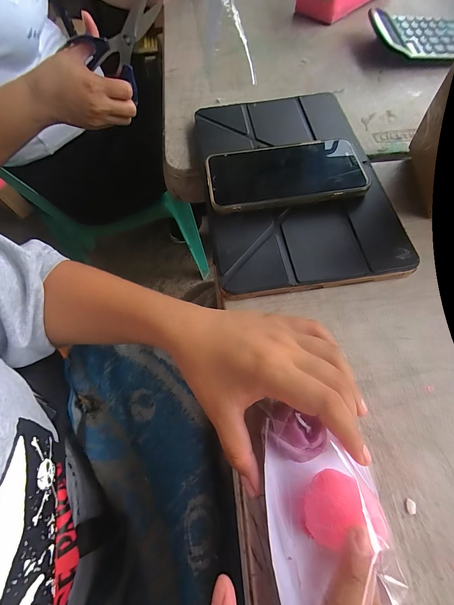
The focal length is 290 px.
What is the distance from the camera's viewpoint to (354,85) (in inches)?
16.10

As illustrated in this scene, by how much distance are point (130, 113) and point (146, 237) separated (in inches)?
30.09

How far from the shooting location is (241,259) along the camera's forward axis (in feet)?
0.877

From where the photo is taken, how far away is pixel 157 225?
109.8 cm

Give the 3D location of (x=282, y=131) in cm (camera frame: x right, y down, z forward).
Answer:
(6.9, -21.2, 35.7)

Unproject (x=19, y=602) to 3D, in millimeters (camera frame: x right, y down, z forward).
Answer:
(-130, 188, 181)

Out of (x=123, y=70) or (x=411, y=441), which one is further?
(x=123, y=70)

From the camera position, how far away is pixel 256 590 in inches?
6.98

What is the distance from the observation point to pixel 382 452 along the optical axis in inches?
8.09

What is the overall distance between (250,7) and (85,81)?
1.447ft

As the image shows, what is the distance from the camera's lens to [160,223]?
1.093m

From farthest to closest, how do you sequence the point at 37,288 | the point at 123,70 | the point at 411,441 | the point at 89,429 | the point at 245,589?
the point at 123,70
the point at 89,429
the point at 37,288
the point at 411,441
the point at 245,589

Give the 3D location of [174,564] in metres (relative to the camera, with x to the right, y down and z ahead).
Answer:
(-0.048, 0.237, 0.261)

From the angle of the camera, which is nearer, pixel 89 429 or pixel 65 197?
pixel 89 429

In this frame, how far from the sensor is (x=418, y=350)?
24.0 cm

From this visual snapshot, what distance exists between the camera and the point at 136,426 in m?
0.314

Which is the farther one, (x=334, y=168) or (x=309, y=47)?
(x=309, y=47)

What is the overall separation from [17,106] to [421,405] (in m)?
0.545

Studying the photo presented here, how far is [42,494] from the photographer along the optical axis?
21.1 cm

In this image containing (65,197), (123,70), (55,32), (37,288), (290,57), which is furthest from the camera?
(65,197)

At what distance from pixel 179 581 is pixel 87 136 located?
0.833 metres

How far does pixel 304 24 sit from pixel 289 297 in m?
0.536

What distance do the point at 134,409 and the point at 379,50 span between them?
615 mm
